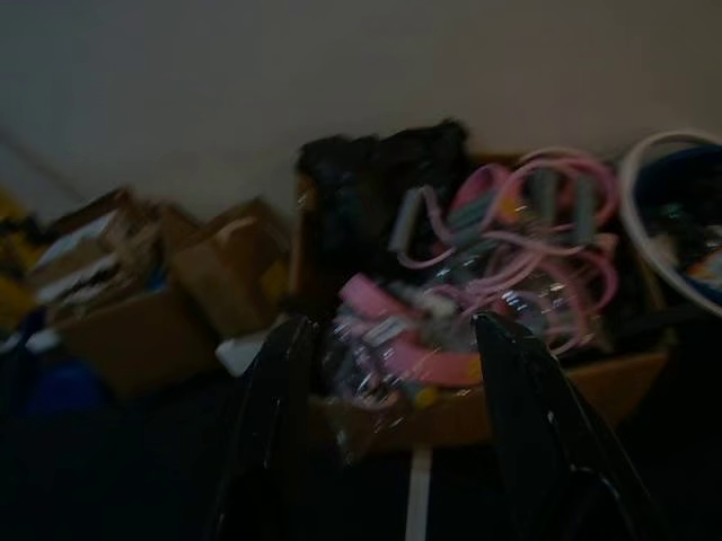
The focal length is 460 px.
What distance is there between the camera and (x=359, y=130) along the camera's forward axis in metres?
0.784

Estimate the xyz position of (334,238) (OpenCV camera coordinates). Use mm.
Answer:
(-48, -48, 733)

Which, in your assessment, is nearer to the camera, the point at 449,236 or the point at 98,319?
the point at 449,236

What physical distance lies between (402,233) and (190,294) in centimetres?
46.9

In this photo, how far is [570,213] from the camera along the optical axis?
0.644 m

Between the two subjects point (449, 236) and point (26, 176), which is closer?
point (449, 236)

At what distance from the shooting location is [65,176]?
98.7cm

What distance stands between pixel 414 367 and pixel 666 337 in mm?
303

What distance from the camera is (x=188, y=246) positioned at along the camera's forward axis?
2.795ft

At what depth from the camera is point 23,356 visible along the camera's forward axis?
3.950ft

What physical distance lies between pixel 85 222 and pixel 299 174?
0.466m

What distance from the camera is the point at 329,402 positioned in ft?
1.885

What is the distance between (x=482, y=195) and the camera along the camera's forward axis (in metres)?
0.638

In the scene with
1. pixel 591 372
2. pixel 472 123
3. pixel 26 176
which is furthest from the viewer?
pixel 26 176

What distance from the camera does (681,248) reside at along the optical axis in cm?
69.1

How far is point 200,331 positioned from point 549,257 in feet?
2.259

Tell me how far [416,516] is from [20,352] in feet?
3.564

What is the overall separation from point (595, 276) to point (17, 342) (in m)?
1.406

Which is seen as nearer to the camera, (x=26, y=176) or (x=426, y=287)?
(x=426, y=287)

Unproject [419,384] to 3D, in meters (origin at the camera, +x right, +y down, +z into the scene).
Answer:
(0.065, 0.140, 0.558)

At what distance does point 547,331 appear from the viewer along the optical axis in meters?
0.573

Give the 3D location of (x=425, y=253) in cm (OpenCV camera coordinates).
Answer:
(8.9, -2.3, 67.9)

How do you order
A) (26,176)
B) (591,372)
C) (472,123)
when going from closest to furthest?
(591,372), (472,123), (26,176)
